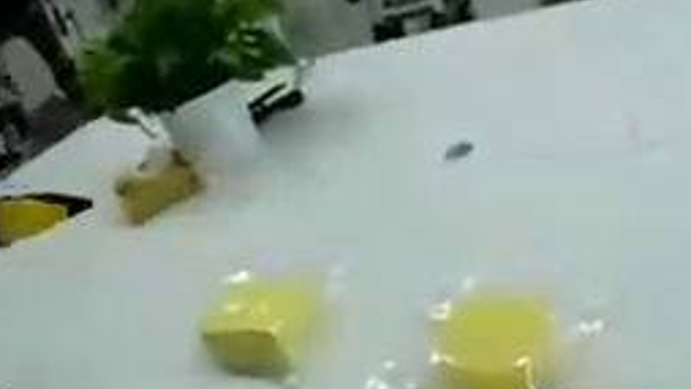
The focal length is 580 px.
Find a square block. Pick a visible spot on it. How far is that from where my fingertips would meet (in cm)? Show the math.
Where the fingertips would meet: at (324, 387), depth: about 12.8 cm
Square block: at (265, 319), depth: about 44.6 cm
Ahead = object depth - fingertip depth = 44.6 - 12.8 = 31.8 cm
Right of the fingertips: about -2.0 cm
Down from the fingertips: about 7.8 cm
Straight-line distance = sqrt(ahead^2 + right^2 + down^2) = sqrt(31.8^2 + (-2.0)^2 + 7.8^2) = 32.8 cm
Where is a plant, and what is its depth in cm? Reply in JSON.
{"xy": [186, 58], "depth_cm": 88.5}
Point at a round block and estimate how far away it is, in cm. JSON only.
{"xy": [496, 346], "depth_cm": 31.9}
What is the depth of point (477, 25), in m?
1.14
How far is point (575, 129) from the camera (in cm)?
58.2
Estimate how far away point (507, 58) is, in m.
0.88
